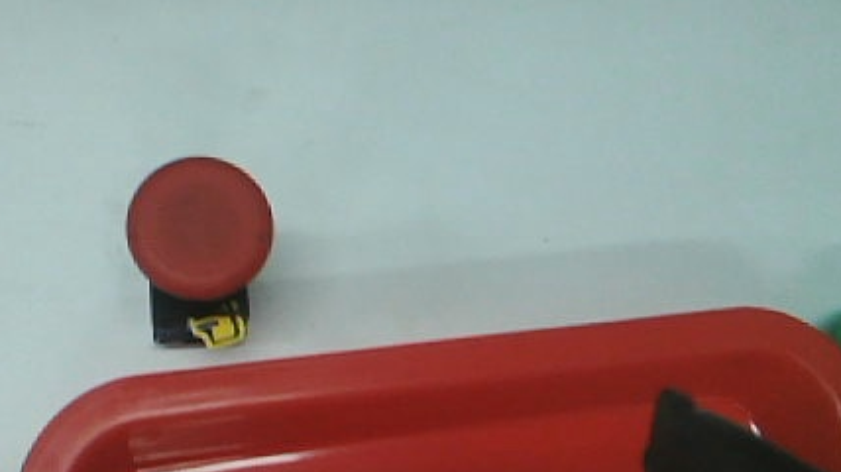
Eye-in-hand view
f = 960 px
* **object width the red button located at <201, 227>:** 3.6 centimetres
